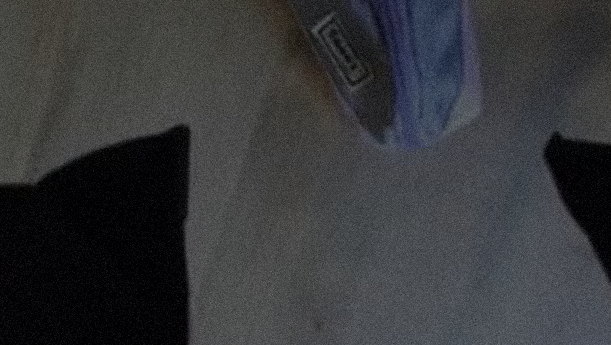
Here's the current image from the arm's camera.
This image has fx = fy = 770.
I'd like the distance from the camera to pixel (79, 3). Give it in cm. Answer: 47.5 cm
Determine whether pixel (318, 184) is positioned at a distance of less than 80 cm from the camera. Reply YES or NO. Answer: YES
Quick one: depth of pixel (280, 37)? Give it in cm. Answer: 45.8 cm
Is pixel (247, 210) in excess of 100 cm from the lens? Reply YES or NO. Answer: NO
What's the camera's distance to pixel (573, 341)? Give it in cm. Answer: 45.0 cm
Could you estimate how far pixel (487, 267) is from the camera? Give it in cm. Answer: 45.3 cm
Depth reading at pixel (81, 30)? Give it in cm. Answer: 47.6 cm
